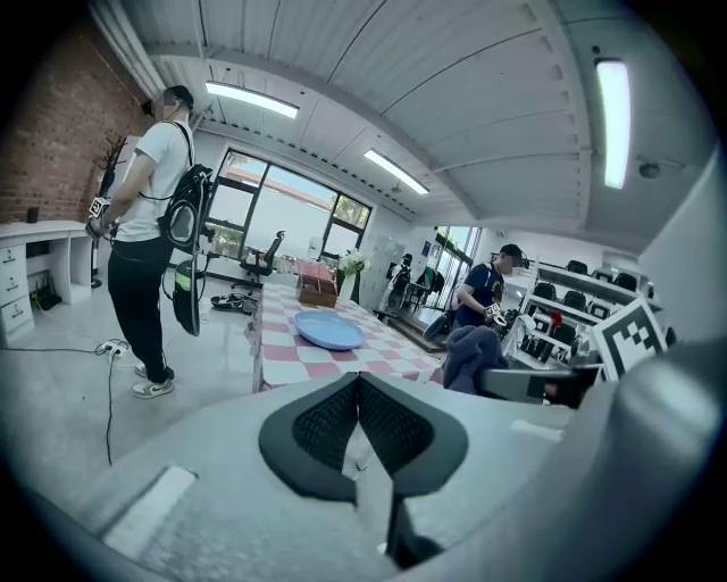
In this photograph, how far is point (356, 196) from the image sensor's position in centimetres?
374.4

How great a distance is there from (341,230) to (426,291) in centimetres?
311.4

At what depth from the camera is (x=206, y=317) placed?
5.113 feet

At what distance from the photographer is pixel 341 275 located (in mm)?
1229

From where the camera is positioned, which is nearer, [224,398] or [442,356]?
[224,398]

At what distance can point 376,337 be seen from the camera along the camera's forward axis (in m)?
0.701

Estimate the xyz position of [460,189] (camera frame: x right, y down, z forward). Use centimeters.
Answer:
(173.3, -169.9, 244.5)

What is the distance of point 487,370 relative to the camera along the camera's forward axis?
0.146 meters

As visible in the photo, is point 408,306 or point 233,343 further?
point 408,306

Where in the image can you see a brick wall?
(51,136)

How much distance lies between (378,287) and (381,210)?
1902mm

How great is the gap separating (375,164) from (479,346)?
136.61 inches

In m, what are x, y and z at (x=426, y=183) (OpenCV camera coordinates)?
(1.251, -1.950, 2.777)

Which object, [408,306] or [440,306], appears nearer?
[408,306]

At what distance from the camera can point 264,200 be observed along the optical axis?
9.864ft

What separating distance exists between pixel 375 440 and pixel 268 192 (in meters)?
4.017

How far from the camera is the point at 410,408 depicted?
0.204 ft

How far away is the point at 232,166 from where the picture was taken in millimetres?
2509
